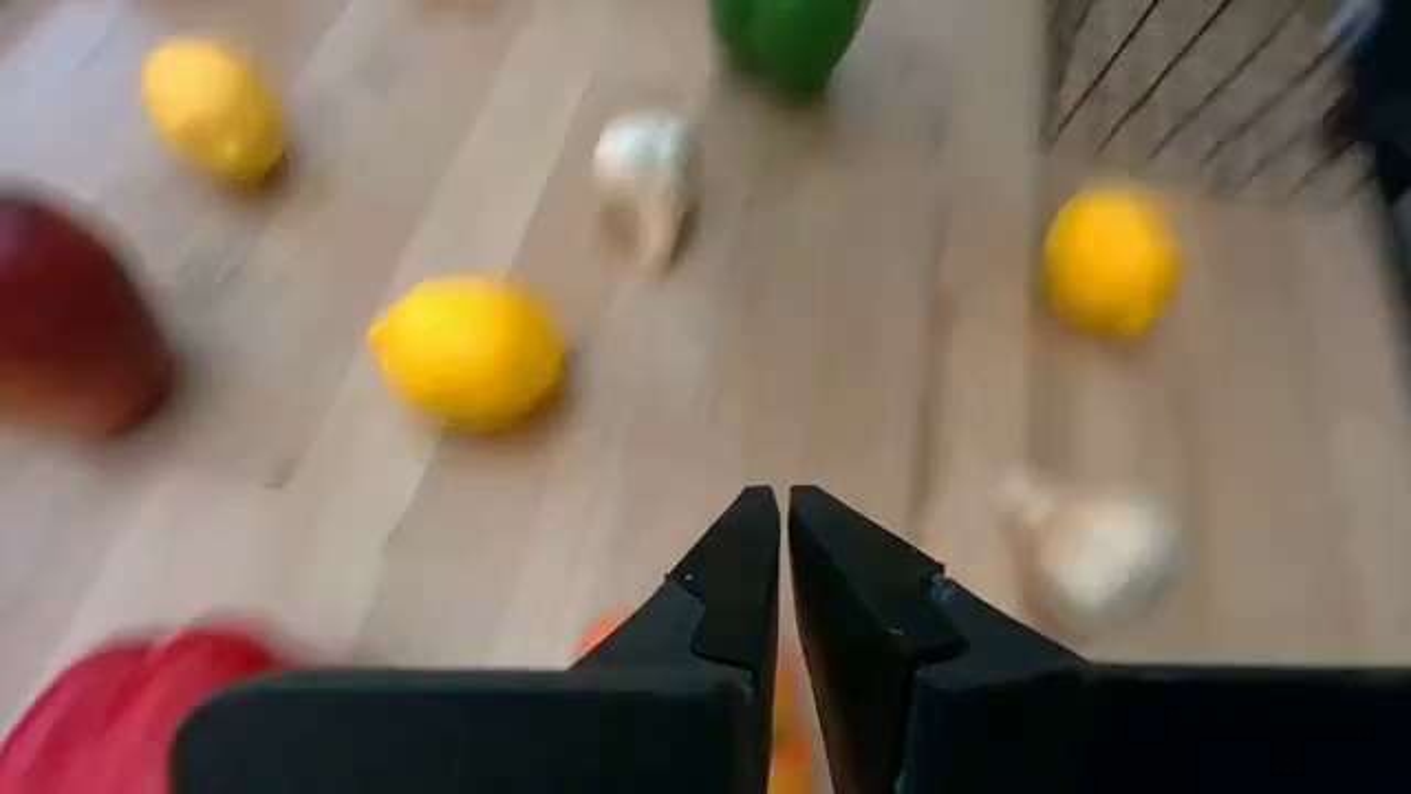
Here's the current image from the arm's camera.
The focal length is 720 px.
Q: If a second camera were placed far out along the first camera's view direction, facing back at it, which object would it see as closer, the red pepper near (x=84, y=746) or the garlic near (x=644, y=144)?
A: the garlic
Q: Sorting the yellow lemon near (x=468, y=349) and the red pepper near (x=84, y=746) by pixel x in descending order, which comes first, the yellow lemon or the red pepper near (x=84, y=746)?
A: the yellow lemon
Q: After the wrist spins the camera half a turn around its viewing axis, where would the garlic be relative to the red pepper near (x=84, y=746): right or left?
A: left
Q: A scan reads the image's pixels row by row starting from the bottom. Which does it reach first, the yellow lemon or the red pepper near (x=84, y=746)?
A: the red pepper
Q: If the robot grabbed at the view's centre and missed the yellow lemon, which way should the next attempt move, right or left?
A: left
